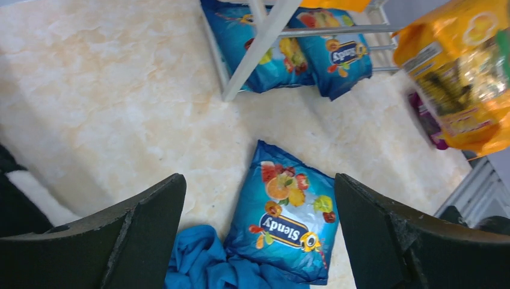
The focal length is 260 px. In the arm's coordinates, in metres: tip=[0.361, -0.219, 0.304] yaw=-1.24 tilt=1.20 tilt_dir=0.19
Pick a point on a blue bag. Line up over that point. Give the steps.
Blue bag: at (284, 226)
Spot straight below the gripper: (197, 208)
Offset right in the picture: about 0.128 m
Offset up in the picture: about -0.026 m
Picture right, in the arm's axes = (cos(yaw), sin(yaw)) = (cos(-1.24), sin(-1.24)) = (0.325, -0.946)
Picture up, in the arm's axes = (-sin(yaw), cos(yaw)) = (0.946, 0.325)
Move = offset right * picture right + offset up * picture up = 0.128 * (0.325, -0.946) + (-0.026) * (0.946, 0.325) = (0.017, -0.130) m
New position = tip + move = (0.361, -0.219) + (0.017, -0.130) = (0.378, -0.349) m
Length of the move = sqrt(0.017^2 + (-0.130)^2) = 0.131 m
Lined up already (within 0.02 m)? 0.131 >= 0.02, so no
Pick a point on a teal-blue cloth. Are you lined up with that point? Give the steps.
Teal-blue cloth: at (202, 269)
Spot straight below the gripper: (197, 208)
Offset right in the picture: about 0.010 m
Offset up in the picture: about -0.084 m
Picture right, in the arm's axes = (cos(yaw), sin(yaw)) = (cos(-1.24), sin(-1.24)) = (0.325, -0.946)
Picture up, in the arm's axes = (-sin(yaw), cos(yaw)) = (0.946, 0.325)
Move = offset right * picture right + offset up * picture up = 0.010 * (0.325, -0.946) + (-0.084) * (0.946, 0.325) = (-0.076, -0.037) m
New position = tip + move = (0.361, -0.219) + (-0.076, -0.037) = (0.285, -0.256) m
Length of the move = sqrt((-0.076)^2 + (-0.037)^2) = 0.085 m
Lined up (within 0.02 m)? 0.085 >= 0.02, so no
